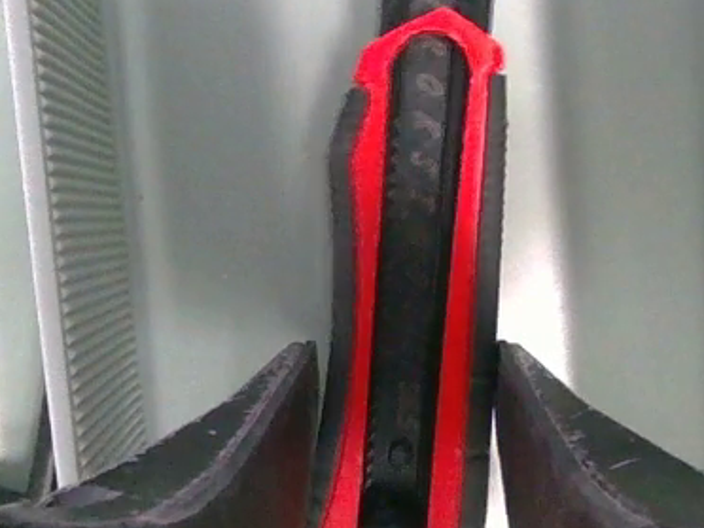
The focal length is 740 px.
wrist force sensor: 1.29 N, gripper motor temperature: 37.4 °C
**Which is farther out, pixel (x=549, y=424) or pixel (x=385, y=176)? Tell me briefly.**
Pixel (x=385, y=176) is further.

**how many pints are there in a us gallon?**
there are 8 us pints in a us gallon.

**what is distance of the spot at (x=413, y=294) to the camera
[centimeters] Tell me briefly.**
Roughly 14.5 centimeters from the viewpoint.

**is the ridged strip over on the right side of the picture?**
no, the ridged strip is on the left side.

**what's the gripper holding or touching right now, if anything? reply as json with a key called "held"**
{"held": "a long red and black object, possibly a tool handle"}

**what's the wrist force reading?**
1.29 N

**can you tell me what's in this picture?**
two dark gripper fingers are on either side of a long black object with red trim, in front of a pale grey-green surface with a ridged strip on the left.

